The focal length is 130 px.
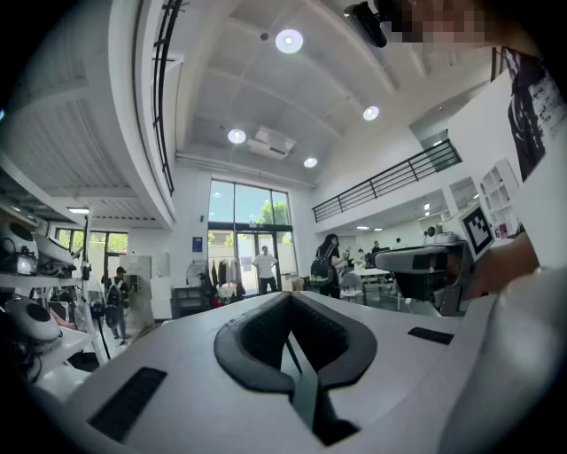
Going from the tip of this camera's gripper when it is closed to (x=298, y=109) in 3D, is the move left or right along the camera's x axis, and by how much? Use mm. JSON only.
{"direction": "right", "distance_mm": 408}

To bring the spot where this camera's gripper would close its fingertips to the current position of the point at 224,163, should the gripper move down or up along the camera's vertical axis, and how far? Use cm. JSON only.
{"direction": "up", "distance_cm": 245.0}

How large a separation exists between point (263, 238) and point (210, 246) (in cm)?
214.4

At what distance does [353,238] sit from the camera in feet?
27.94

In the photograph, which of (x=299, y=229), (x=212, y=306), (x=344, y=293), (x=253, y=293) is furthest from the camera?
(x=299, y=229)

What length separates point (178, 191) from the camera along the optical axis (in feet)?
12.59

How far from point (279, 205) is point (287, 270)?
3.12 m

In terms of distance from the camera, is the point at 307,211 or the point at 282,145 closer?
the point at 282,145

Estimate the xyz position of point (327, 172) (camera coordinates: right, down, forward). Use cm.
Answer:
(210.3, -280.2, 653.7)

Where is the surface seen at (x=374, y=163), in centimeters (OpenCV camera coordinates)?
(345.9, -248.7, 448.2)

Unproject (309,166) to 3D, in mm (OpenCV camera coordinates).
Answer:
(1042, -2750, 5784)

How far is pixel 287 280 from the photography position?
5065 millimetres

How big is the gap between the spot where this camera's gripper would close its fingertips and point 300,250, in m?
6.27

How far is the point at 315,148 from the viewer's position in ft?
19.49

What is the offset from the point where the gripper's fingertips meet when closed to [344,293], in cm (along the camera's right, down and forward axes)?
(114.8, 131.1, 231.1)

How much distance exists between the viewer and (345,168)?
5.61 m

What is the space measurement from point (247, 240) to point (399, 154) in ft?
21.59

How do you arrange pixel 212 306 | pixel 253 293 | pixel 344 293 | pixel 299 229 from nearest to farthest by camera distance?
pixel 344 293
pixel 212 306
pixel 253 293
pixel 299 229

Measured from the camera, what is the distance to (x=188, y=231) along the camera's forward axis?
12.467ft

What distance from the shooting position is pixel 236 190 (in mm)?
5429

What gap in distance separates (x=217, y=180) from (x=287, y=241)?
13.462 ft

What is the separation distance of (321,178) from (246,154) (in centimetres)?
396.9

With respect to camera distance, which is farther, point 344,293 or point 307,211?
point 307,211

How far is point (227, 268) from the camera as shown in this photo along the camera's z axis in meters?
4.02

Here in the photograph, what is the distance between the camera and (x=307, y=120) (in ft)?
14.75

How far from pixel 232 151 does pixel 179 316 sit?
19.439ft

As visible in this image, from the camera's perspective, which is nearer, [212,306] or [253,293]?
[212,306]
